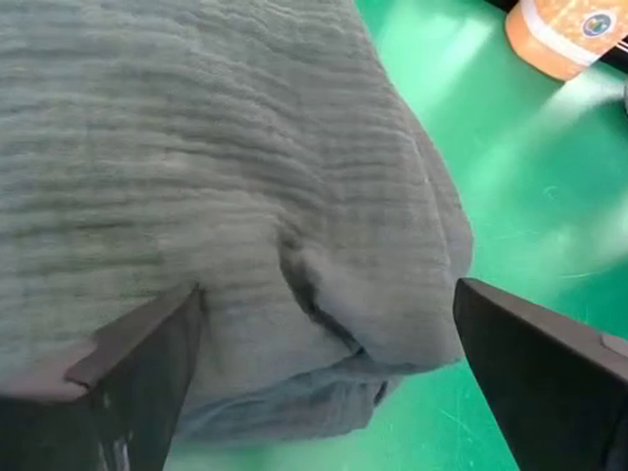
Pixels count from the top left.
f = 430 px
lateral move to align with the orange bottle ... right: 9 inches
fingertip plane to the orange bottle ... 11 inches
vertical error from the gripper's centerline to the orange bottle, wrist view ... up: 3 inches
